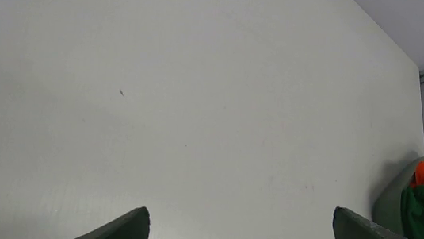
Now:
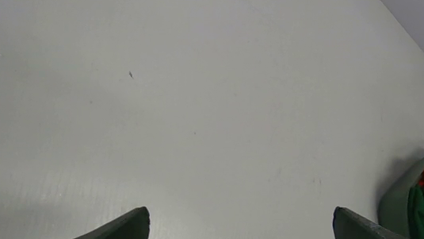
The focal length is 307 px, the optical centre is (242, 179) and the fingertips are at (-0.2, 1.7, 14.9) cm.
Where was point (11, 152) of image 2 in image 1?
[7, 172]
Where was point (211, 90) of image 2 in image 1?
[201, 104]
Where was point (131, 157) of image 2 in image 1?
[125, 171]
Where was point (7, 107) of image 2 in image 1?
[2, 129]
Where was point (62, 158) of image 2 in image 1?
[57, 176]
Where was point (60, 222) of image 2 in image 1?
[56, 238]
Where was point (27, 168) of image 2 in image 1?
[23, 187]
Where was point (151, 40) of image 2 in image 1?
[140, 58]
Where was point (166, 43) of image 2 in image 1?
[155, 60]
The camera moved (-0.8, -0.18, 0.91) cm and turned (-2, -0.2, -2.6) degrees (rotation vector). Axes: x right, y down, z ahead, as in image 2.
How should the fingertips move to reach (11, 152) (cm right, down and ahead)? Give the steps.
In image 1: (7, 172)
Lens distortion: small
Without the rotation = (7, 172) rotated by (2, 0.2, 2.6) degrees = (9, 151)
Parallax in x = 9 − 11 = -2 px, too small to triangulate
Depth ≈ 23.8 cm
Right of the camera ≈ -18.1 cm
Down from the camera ≈ -2.1 cm
Offset = (right, down, depth) − fingertips = (-18.1, -2.1, 23.8) − (-0.2, 1.7, 14.9) = (-17.9, -3.8, 8.9) cm
Between the fingers? no
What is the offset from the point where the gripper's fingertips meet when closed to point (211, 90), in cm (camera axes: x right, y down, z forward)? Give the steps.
In image 1: (201, 104)
Lens distortion: small
Without the rotation = (201, 104) rotated by (2, 0.2, 2.6) degrees = (205, 91)
Parallax in x = 205 − 211 = -6 px, too small to triangulate
Depth ≈ 36.9 cm
Right of the camera = (x − centre x) × depth / focal length = (211 − 242) × 36.9 / 307 = -3.7 cm
Down from the camera = (y − centre y) × depth / focal length = (90 − 179) × 36.9 / 307 = -10.7 cm
Offset = (right, down, depth) − fingertips = (-3.7, -10.7, 36.9) − (-0.2, 1.7, 14.9) = (-3.5, -12.4, 22.0) cm
Between the fingers? no
